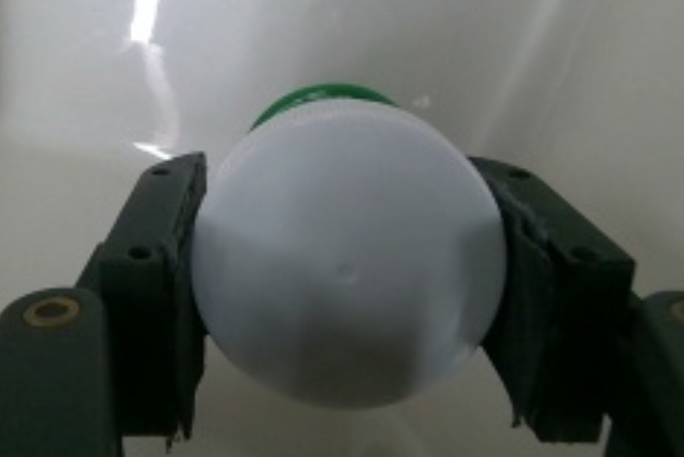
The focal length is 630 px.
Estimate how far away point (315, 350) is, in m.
0.088
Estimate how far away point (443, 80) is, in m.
0.151
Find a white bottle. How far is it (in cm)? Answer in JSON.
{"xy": [350, 243], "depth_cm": 8.5}
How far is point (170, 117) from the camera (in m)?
0.163
